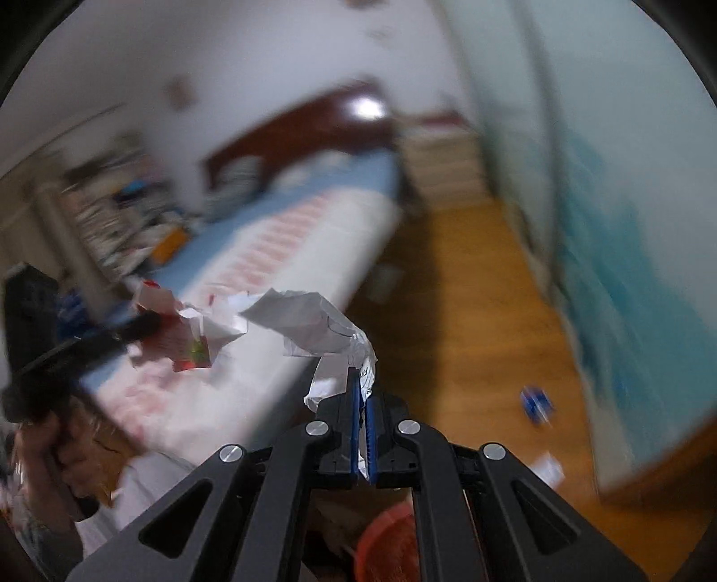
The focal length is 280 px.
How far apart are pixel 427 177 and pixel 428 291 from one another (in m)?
0.935

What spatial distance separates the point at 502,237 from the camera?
1.287m

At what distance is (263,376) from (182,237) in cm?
253.4

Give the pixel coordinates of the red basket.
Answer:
(388, 546)

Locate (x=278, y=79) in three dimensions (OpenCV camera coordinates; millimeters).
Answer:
(-643, -1864, 1602)

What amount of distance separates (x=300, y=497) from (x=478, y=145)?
192.1 cm

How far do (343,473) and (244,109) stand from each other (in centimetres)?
266.9

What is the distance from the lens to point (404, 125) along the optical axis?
161.8 centimetres

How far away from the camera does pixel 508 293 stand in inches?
39.87

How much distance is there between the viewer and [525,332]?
0.856m

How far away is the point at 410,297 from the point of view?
1224 millimetres

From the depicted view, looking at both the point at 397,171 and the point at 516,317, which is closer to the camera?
the point at 516,317

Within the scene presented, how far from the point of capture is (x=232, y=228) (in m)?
1.489

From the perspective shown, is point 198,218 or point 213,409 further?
point 198,218

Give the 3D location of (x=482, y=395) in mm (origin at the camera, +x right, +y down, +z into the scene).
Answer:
(394, 278, 767)

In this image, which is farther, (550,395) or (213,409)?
(550,395)

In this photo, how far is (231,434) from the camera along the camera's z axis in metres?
0.371

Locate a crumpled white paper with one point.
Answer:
(309, 323)

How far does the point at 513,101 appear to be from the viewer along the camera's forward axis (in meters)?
0.591

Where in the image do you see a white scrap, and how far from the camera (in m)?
(549, 466), 0.514 m

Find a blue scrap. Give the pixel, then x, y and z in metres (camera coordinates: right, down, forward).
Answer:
(536,403), at (0.515, 0.279, 0.634)
